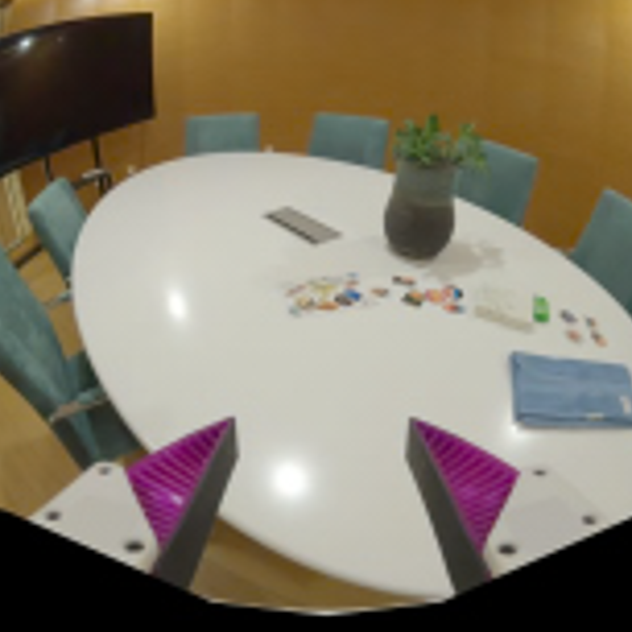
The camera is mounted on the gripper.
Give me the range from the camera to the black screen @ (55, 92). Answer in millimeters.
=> ~1702 millimetres
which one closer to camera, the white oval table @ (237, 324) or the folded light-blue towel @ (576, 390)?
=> the folded light-blue towel
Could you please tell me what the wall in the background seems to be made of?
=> The wall appears to be made of wood or wood-look panels.
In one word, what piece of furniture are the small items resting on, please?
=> Table
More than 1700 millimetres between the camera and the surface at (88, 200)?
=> yes
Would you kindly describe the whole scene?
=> The photo shows a room with a large white oval table surrounded by teal chairs, with a dark screen at the left. On the table are a leafy plant in a dark grey vase, a folded blue cloth, and a scattering of small colourful items. Two gripper fingers with magenta ribbed parts reach in from the bottom of the view.
